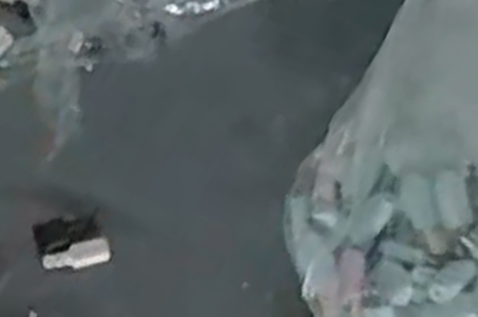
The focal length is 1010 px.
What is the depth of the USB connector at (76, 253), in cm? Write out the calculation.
Endpoints: (42, 266), (110, 247)
Actual size ≈ 3.5 cm
Apparent size = √((110 - 42)² + (266 - 247)²) = 71 px
Depth = focal length × actual size / apparent size = 1010 × 3.5 / 71 = 49.8 cm
